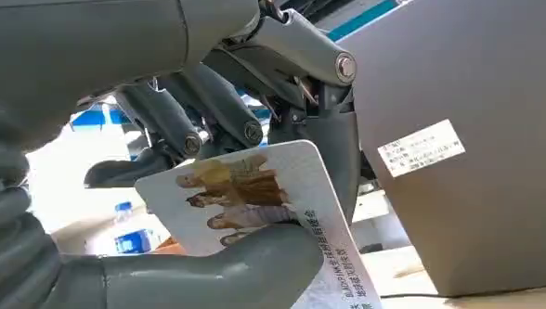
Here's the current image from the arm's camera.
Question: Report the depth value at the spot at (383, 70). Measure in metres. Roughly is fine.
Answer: 0.30m.

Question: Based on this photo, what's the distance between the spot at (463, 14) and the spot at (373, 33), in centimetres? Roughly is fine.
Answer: 7cm.

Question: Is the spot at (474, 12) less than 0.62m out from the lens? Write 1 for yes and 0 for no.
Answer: 1

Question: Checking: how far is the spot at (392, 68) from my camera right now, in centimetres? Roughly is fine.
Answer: 30cm.

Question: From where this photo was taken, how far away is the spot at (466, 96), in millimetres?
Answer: 282mm.

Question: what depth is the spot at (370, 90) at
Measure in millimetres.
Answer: 317mm.

